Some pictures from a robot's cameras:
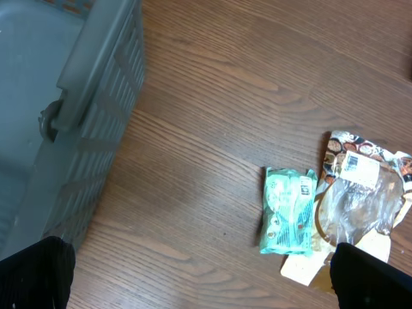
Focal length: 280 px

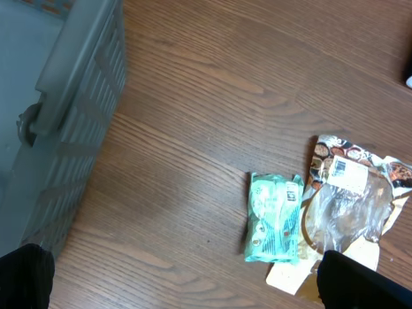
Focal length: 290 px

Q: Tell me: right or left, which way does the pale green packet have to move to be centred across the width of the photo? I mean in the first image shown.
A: Left
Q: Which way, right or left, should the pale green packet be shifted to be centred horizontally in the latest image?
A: Left
